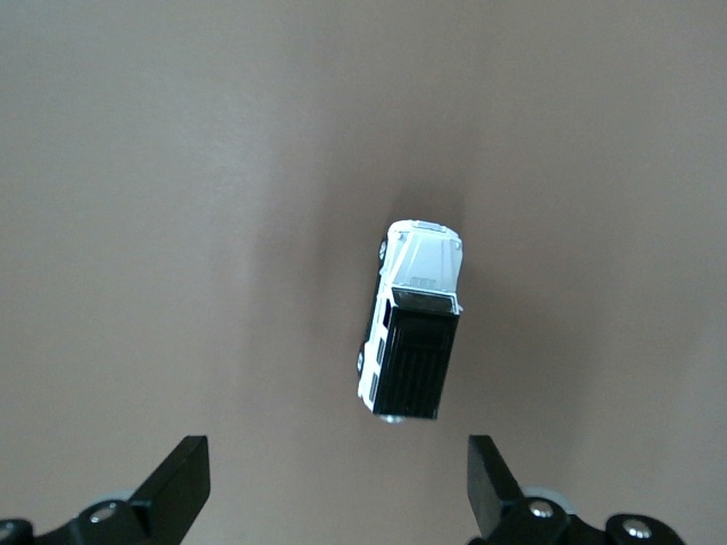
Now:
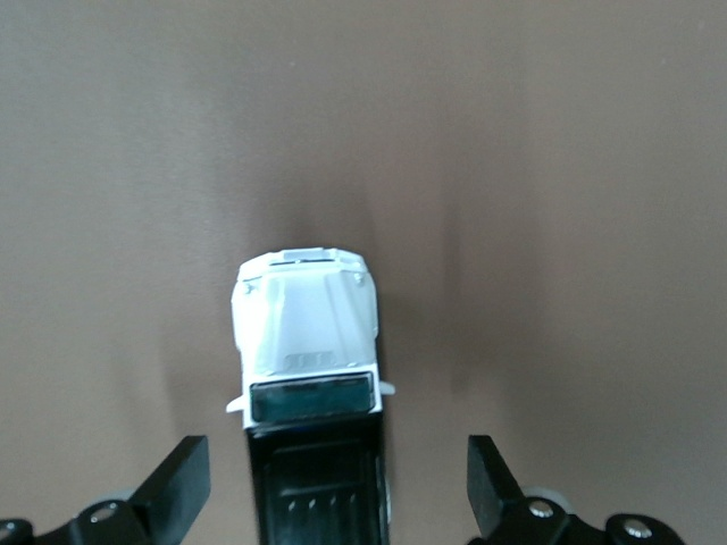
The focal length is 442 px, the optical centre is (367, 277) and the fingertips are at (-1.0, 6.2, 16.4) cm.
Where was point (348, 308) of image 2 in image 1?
[449, 260]
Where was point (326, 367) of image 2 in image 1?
[431, 288]
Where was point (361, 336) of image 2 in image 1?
[452, 277]
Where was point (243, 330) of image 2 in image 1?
[391, 257]
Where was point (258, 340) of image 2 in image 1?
[399, 264]
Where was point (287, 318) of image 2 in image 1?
[418, 257]
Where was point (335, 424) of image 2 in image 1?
[436, 315]
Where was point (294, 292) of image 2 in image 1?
[425, 244]
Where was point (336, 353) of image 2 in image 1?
[437, 282]
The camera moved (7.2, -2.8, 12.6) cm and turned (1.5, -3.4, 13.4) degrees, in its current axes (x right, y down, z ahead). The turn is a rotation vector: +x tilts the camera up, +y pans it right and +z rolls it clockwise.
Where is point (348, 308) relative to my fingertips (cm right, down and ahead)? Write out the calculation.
In image 1: (449, 260)
Lens distortion: small
Corrected for the turn = (449, 260) rotated by (-1.5, 3.4, -13.4) degrees = (471, 250)
Shift in x = 471 - 348 = 123 px
Pixels from centre = 471 - 367 = 104 px
Depth = (focal length * move right - pixels from centre * move ahead) / shift = (442 * 7.2 - 104 * 12.6) / 123 = (3182.4 - 1310.4) / 123 = 1872 / 123 = 15.2 cm
Right of the camera = (x - centre x) * depth / focal length = (348 - 367) * 15.2 / 442 = -0.7 cm
Down from the camera = (y - centre y) * depth / focal length = (308 - 277) * 15.2 / 442 = 1.1 cm
From the fingertips = (right, down, depth) - fingertips = (-0.7, 1.1, 15.2) - (-1.0, 6.2, 16.4) = (0.3, -5.1, -1.2) cm
Would the fingertips close on that exact spot? no
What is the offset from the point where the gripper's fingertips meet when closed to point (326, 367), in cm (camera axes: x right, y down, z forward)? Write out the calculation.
In image 1: (431, 288)
Lens distortion: small
Corrected for the turn = (431, 288) rotated by (-1.5, 3.4, -13.4) degrees = (460, 281)
Shift in x = 460 - 326 = 134 px
Pixels from centre = 460 - 367 = 93 px
Depth = (focal length * move right - pixels from centre * move ahead) / shift = (442 * 7.2 - 93 * 12.6) / 134 = (3182.4 - 1171.8) / 134 = 2010.6 / 134 = 15.0 cm
Right of the camera = (x - centre x) * depth / focal length = (326 - 367) * 15.0 / 442 = -1.4 cm
Down from the camera = (y - centre y) * depth / focal length = (367 - 277) * 15.0 / 442 = 3.1 cm
From the fingertips = (right, down, depth) - fingertips = (-1.4, 3.1, 15.0) - (-1.0, 6.2, 16.4) = (-0.4, -3.1, -1.4) cm
Would the fingertips close on that exact spot? no
